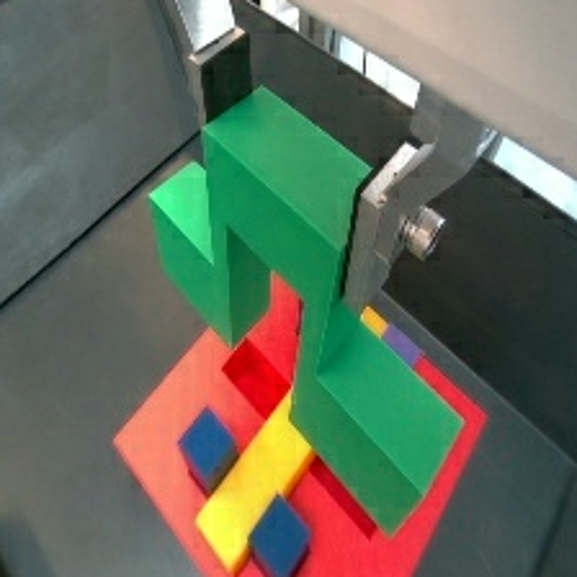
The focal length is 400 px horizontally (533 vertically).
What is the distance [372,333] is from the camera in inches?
6.96

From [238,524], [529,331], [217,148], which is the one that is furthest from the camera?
[529,331]

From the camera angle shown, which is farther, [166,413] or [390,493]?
[166,413]

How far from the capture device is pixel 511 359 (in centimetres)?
39.6

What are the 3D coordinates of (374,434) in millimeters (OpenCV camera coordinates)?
(33, 42, 154)

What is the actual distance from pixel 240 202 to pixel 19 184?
0.426m

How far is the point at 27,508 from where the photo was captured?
353mm

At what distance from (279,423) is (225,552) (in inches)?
3.14

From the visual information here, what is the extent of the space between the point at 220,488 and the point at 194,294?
13.1 centimetres

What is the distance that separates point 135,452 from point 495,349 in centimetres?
34.6

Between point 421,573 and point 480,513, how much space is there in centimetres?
7.2

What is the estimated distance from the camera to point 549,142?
0.211ft

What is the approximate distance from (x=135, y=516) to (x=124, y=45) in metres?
0.432

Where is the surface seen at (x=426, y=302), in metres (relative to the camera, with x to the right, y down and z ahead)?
(0.148, 0.012, 0.440)

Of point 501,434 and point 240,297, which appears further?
point 501,434

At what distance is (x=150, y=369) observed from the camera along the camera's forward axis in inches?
16.44

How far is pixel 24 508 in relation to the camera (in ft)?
1.159

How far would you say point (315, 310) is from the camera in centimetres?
14.3

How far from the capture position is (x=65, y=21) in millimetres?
477

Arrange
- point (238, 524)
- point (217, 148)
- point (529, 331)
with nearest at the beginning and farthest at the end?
point (217, 148) < point (238, 524) < point (529, 331)

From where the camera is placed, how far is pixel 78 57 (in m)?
0.484

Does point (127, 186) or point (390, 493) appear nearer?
point (390, 493)

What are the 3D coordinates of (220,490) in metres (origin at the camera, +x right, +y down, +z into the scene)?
(-0.050, 0.112, 0.291)
